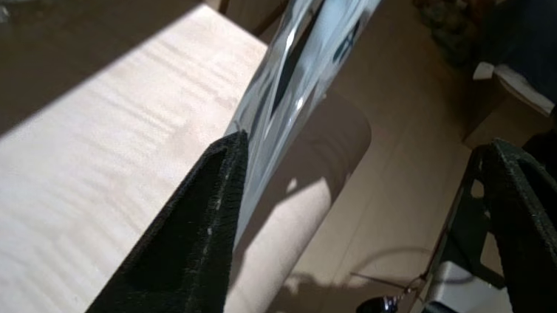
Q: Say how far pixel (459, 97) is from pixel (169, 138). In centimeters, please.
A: About 164 centimeters
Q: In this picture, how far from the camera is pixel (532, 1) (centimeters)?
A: About 126 centimeters
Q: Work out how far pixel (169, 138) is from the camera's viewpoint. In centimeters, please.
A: About 37 centimeters
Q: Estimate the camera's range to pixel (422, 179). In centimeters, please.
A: About 151 centimeters
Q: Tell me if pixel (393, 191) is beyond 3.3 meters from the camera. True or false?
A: False
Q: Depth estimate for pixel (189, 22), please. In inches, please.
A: About 18 inches
